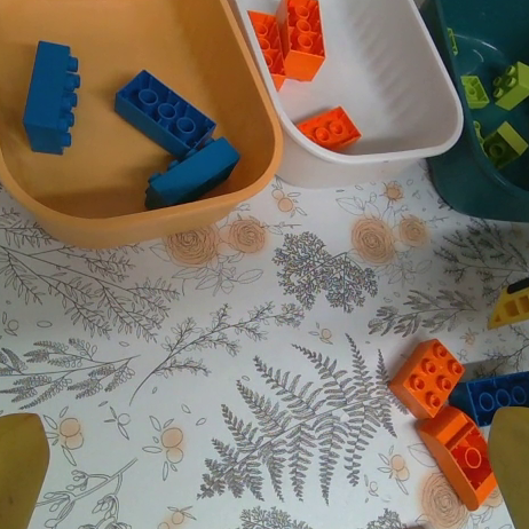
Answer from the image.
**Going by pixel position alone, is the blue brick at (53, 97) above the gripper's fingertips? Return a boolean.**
true

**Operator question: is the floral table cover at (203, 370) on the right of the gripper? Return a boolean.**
false

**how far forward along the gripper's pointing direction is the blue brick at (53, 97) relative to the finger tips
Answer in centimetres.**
22.2 cm

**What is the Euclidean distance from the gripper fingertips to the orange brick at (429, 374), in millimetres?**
249 mm

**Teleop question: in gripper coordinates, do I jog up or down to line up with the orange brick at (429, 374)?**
down

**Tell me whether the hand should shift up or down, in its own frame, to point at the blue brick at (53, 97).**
up

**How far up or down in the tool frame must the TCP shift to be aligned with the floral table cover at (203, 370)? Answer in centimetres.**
down: 11.1 cm

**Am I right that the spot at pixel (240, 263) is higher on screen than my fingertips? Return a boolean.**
true

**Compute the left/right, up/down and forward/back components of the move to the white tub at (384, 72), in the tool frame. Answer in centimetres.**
right: 11.1 cm / up: 5.5 cm / forward: 37.2 cm

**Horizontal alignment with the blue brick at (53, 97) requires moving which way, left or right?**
left

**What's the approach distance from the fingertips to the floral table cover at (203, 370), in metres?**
0.157 m

